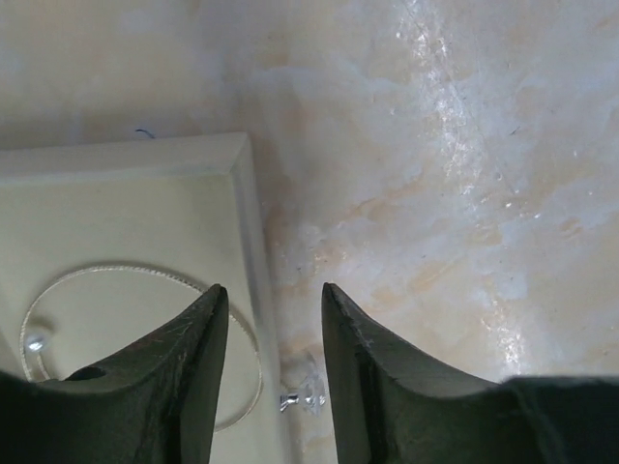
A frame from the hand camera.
Query: Depth of the point at (350, 330) from the viewer?
Result: The camera is separated from the point at (350, 330) by 10.0 centimeters.
Query: Where along the depth axis is the point at (592, 139), counting from the camera?
Result: The z-distance from the camera to the point at (592, 139) is 14.3 centimeters.
Query: please estimate depth for the point at (326, 400)
Result: From where the picture was taken, the point at (326, 400) is about 20.6 centimeters away.
Query: Depth estimate for the point at (365, 158), please.
Result: Seen from the camera, the point at (365, 158) lies at a depth of 14.7 centimeters.
